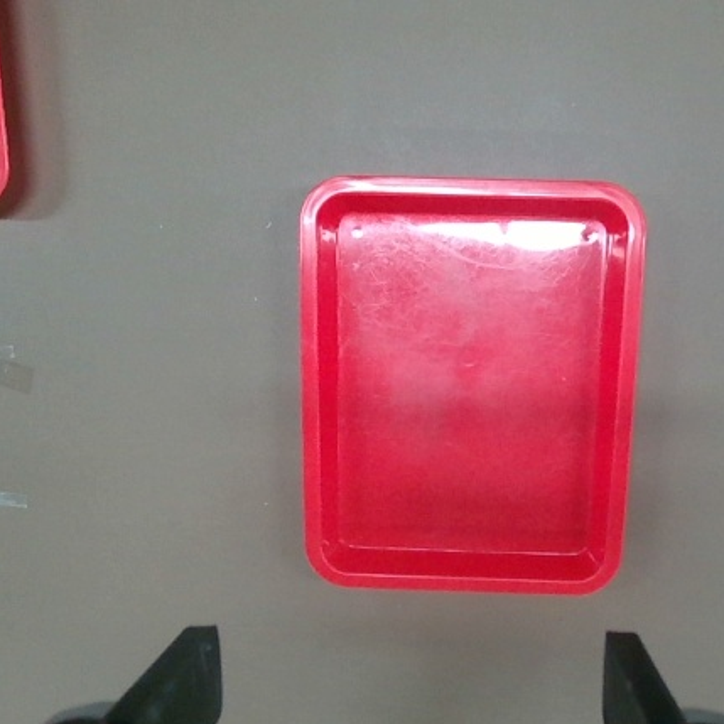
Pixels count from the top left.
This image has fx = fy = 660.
(1) What translation, sideways and vertical only, points the jaws at the red tray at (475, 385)? I need it in millimetres. A rough figure will do. Leave out the unit. Positive means right and down.
Solution: 26, -33
(2) How much approach distance remains between the fingertips and the red tray? I need it in millimetres. A rough figure will do. Leave out the unit.
Solution: 391
